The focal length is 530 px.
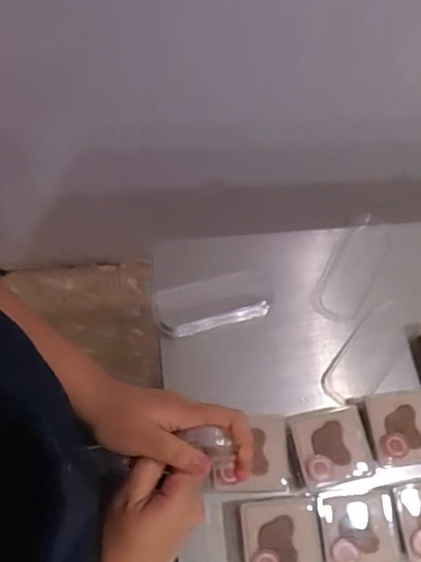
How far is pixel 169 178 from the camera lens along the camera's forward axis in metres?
1.162

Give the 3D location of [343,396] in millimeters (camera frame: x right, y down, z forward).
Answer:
(168, 146, 663)

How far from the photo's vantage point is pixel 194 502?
36.9 cm

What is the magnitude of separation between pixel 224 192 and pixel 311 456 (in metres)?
0.729

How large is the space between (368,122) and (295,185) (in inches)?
7.94

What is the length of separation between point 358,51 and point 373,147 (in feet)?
0.837

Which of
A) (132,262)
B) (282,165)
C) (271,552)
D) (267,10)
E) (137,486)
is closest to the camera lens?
(137,486)

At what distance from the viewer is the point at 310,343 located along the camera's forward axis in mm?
685

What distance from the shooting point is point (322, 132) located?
44.42 inches

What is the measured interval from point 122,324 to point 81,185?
0.376 metres

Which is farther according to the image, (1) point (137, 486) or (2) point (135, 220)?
(2) point (135, 220)

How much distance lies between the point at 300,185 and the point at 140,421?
940 mm

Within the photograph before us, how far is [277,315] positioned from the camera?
69.2 cm

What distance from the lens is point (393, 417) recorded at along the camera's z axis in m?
0.625

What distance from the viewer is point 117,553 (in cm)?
35.8

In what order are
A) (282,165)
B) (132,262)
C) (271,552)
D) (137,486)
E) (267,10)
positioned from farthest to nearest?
(132,262) > (282,165) > (267,10) > (271,552) > (137,486)

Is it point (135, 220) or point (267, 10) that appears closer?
point (267, 10)

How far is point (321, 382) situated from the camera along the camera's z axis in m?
0.668

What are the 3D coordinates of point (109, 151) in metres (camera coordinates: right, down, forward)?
(-0.210, -0.268, 1.107)

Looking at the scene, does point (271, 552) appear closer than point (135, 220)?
Yes

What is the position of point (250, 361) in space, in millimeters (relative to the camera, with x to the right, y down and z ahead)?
(51, 102, 670)

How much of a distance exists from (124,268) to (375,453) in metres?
0.900

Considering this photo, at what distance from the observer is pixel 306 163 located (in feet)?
3.856
